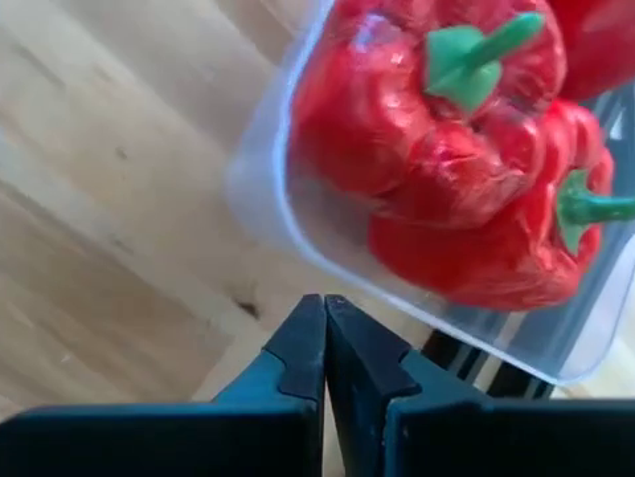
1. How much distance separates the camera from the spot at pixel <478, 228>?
About 13.1 centimetres
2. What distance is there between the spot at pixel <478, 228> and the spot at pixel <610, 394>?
About 24.9 centimetres
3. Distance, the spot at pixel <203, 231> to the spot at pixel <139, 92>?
About 5.8 centimetres
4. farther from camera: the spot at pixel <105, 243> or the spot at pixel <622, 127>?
The spot at pixel <622, 127>
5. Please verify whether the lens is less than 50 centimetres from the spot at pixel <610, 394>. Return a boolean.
True
